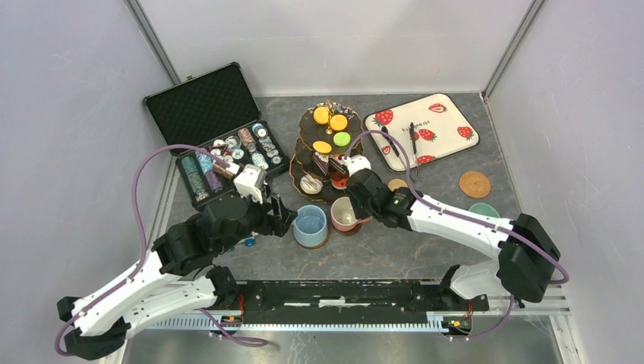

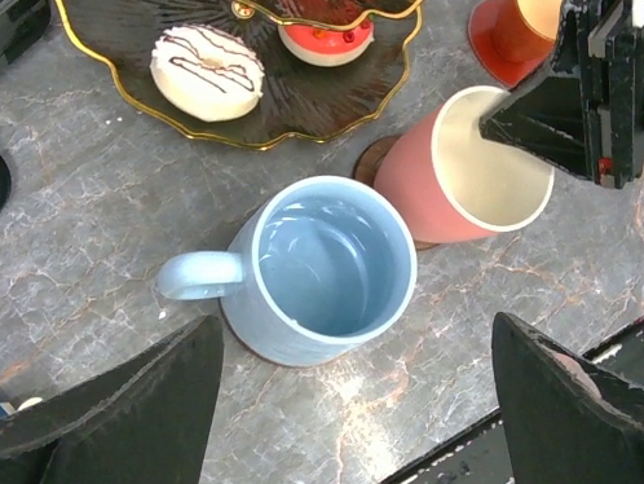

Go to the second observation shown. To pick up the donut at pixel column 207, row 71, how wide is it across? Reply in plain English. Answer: Roughly 0.069 meters.
